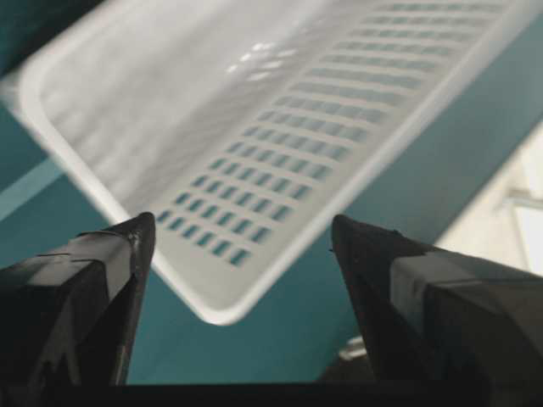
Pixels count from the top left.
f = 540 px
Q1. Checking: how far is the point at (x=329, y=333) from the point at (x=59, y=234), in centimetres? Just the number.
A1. 25.6

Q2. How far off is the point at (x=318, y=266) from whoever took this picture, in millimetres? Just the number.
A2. 454

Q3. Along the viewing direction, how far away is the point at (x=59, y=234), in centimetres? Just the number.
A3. 32.4

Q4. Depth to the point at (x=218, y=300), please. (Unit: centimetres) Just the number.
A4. 25.6

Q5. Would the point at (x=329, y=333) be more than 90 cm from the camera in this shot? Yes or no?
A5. no

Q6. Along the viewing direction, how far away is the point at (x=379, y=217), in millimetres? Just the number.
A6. 484

